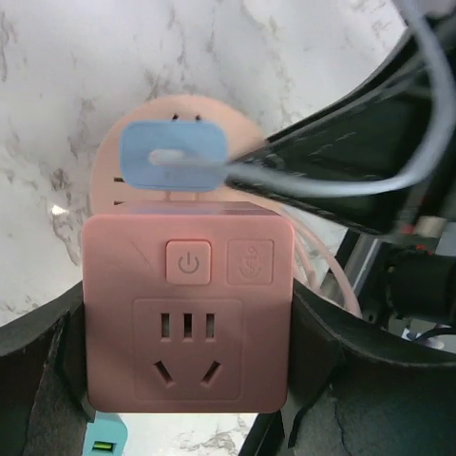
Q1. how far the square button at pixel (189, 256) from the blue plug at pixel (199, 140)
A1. Somewhere around 68 mm.

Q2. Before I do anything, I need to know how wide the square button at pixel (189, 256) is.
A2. 12 mm or so.

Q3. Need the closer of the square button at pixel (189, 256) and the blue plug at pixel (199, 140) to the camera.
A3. the square button

